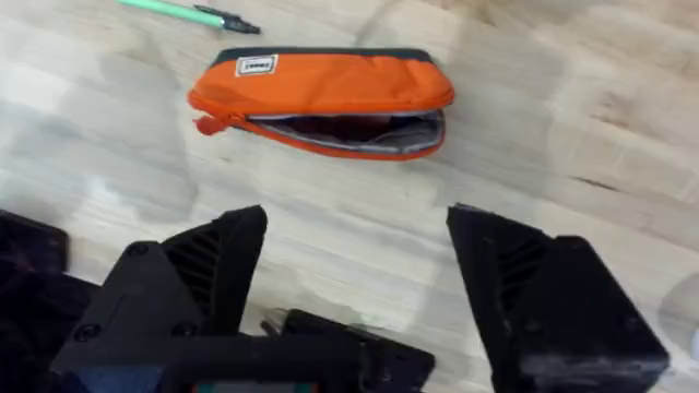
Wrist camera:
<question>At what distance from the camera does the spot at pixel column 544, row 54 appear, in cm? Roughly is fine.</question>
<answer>36 cm.</answer>
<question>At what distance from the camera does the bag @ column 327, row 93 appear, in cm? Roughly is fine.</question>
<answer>31 cm.</answer>
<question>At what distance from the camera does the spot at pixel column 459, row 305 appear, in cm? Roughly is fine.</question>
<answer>48 cm.</answer>
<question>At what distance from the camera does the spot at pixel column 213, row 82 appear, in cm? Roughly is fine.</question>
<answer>35 cm.</answer>
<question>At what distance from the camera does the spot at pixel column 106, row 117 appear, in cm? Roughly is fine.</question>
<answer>44 cm.</answer>
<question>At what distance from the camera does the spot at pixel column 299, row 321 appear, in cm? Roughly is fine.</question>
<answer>51 cm.</answer>
